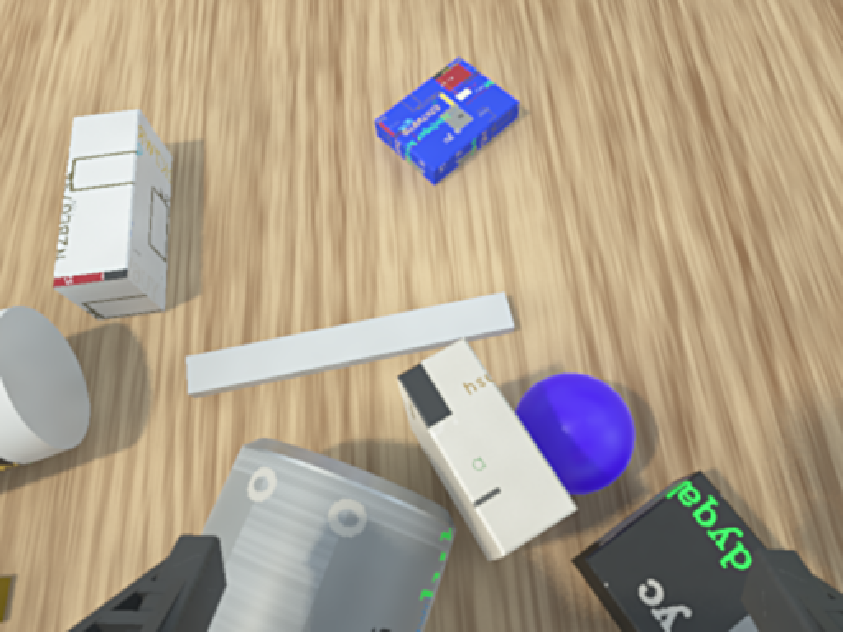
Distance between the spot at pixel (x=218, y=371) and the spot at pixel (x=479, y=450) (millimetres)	129
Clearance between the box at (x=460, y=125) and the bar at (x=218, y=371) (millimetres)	63
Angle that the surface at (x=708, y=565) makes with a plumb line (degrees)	90
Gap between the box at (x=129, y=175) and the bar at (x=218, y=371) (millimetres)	28
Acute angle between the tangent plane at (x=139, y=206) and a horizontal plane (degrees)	88
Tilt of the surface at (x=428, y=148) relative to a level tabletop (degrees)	0
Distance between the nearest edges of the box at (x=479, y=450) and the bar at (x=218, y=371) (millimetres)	24
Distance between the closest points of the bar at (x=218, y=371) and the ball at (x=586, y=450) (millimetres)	30
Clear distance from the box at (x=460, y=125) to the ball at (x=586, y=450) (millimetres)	110
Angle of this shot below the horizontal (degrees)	67
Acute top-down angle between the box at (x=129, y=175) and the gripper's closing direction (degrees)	82
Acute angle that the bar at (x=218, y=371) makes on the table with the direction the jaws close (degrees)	13
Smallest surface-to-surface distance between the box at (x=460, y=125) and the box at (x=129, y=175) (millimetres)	101
